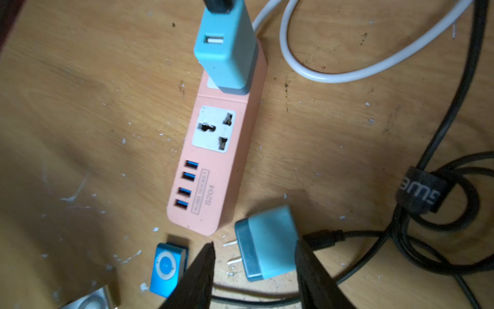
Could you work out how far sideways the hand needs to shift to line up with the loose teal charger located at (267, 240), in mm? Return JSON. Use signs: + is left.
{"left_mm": -12}
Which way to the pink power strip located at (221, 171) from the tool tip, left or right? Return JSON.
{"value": "left"}
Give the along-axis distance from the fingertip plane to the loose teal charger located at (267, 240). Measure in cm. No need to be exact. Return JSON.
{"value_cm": 2}
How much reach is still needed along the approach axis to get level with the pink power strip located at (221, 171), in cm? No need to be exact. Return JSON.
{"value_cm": 5}
